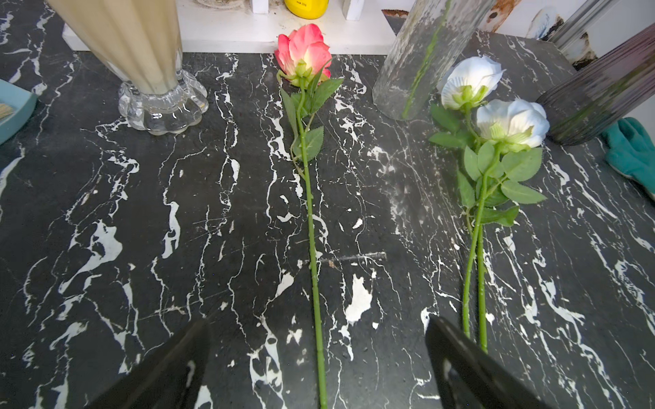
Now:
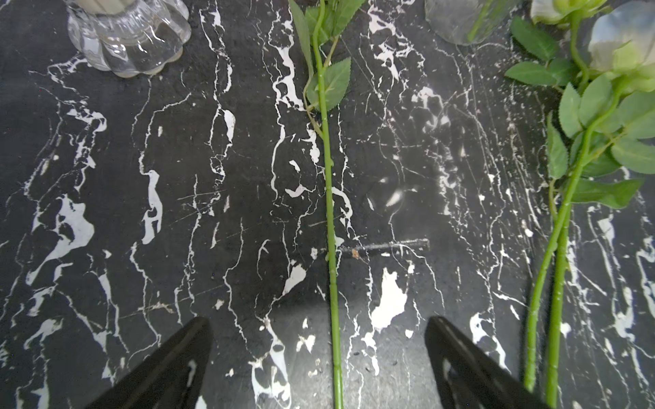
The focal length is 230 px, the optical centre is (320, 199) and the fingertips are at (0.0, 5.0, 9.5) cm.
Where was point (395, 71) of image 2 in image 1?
[355, 135]
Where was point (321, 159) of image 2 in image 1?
[304, 194]
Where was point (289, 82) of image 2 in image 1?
[279, 141]
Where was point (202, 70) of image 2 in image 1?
[216, 131]
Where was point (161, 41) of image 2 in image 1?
[187, 111]
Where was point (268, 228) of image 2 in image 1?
[264, 245]
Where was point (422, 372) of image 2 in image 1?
[387, 356]
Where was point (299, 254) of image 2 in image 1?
[288, 264]
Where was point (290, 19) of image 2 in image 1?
[280, 100]
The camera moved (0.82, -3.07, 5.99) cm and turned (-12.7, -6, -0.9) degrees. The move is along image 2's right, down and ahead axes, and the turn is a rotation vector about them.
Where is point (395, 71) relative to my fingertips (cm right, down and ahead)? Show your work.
Match in image 1: (355, 135)
Lens distortion: small
Corrected for the turn = (355, 135) rotated by (12.7, 6, 0.9) degrees = (386, 74)
Parallax in x = 386 - 395 = -9 px, too small to triangulate
Estimated depth ≈ 21.9 cm
Right of the camera ≈ 7.2 cm
Down from the camera ≈ -11.5 cm
Offset = (right, down, depth) - fingertips = (7.2, -11.5, 21.9) - (0.0, 5.0, 9.5) = (7.2, -16.5, 12.4) cm
Between the fingers? no
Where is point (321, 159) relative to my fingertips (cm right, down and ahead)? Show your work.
Match in image 1: (304, 194)
Lens distortion: small, but non-square pixels can throw off triangulation
Estimated depth ≈ 19.3 cm
Right of the camera ≈ 0.1 cm
Down from the camera ≈ -3.2 cm
Offset = (right, down, depth) - fingertips = (0.1, -3.2, 19.3) - (0.0, 5.0, 9.5) = (0.1, -8.2, 9.8) cm
Between the fingers? no
